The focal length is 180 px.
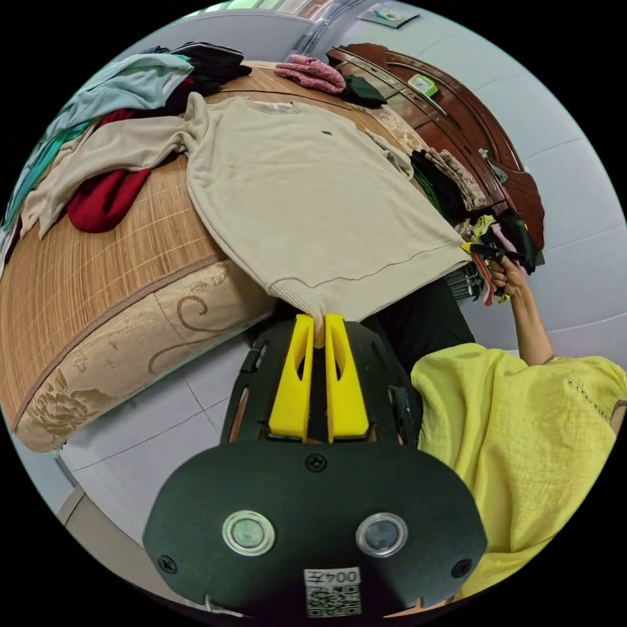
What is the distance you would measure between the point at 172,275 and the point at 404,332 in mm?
583

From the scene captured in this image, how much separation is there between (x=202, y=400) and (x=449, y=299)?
1157mm

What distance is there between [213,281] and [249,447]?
31.9 cm

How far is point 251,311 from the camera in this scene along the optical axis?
395 mm

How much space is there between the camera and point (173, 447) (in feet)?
2.214

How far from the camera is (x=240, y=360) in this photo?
92.3cm

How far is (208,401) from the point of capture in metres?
0.815

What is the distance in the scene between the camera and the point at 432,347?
45.1cm

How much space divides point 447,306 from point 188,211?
2.282ft

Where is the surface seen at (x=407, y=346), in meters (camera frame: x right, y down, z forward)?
(0.272, 0.081, 0.500)

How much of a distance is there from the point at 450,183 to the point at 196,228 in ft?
3.494

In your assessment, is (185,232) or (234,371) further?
(234,371)

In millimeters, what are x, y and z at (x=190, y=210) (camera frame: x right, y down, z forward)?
(-254, -220, 285)

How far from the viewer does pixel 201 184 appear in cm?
27.8

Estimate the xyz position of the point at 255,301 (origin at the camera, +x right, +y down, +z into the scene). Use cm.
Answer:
(-12.7, -3.7, 37.7)

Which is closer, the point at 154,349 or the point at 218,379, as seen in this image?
the point at 154,349

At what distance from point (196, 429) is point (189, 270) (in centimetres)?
93.0

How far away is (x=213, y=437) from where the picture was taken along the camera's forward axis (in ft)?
2.552

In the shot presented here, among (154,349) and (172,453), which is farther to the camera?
(172,453)

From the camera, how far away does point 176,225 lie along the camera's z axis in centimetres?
27.2

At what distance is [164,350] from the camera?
11.65 inches
